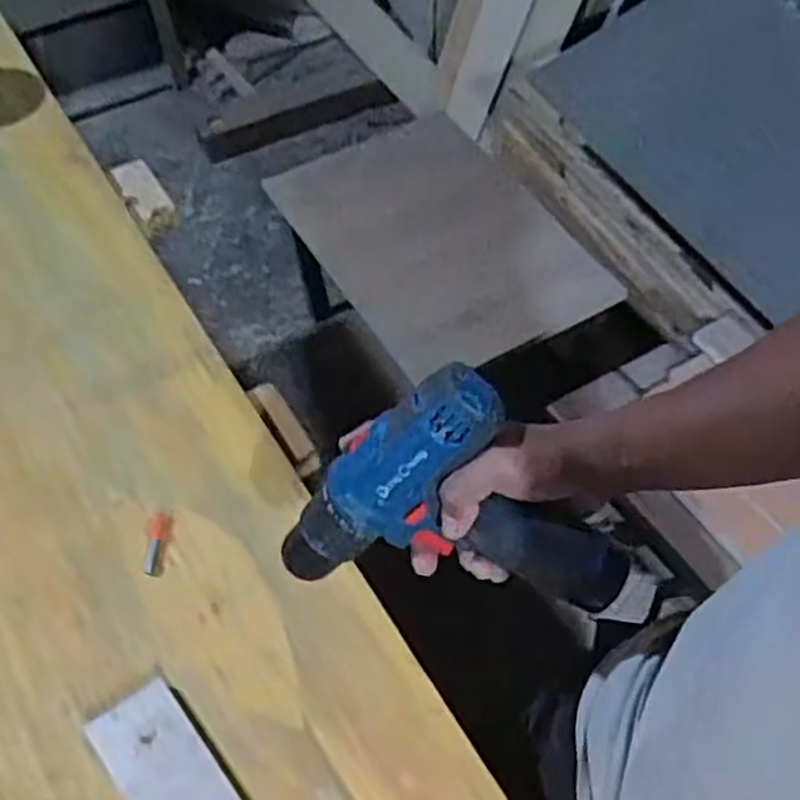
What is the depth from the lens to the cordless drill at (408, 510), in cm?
51.6
